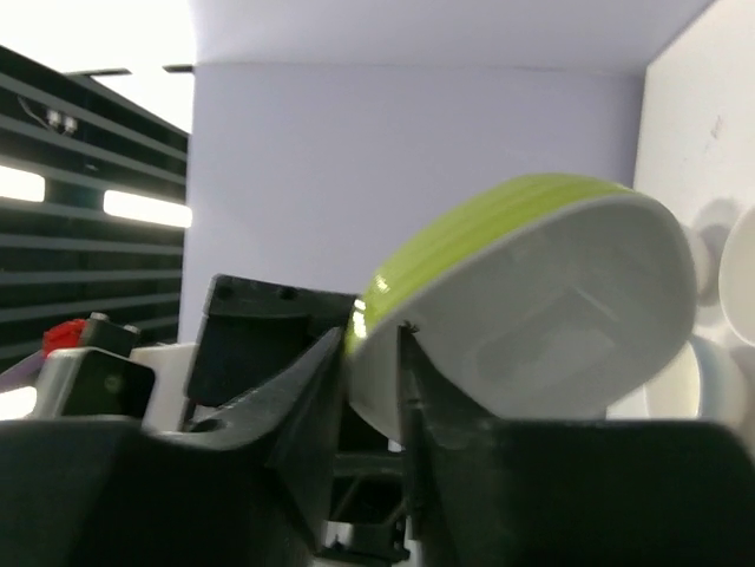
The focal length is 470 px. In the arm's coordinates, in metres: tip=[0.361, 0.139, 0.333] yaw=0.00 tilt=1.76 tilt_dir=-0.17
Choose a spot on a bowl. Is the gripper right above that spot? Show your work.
Bowl: pixel (549, 289)
Where the gripper would land: (454, 351)
Gap right in the picture ≈ 0.018 m
Gap up in the picture ≈ -0.015 m, after correcting for the viewing angle (in raw pixels, the point is above the landing spot)
Picture right, in the arm's axes = (cos(yaw), sin(yaw)) = (cos(0.00), sin(0.00)) = (1.000, 0.000)
Picture up, in the arm's axes = (-sin(yaw), cos(yaw)) = (0.000, 1.000)
Move = gap right · picture right + gap up · picture up = 0.018 · (1.000, 0.000) + (-0.015) · (0.000, 1.000) = (0.018, -0.015) m
Target = tip + move = (0.361, 0.139) + (0.018, -0.015) = (0.379, 0.124) m
Length of the move = √(0.018² + (-0.015)²) = 0.023 m
Lined up (within 0.02 m)? 0.023 ≥ 0.02, so no
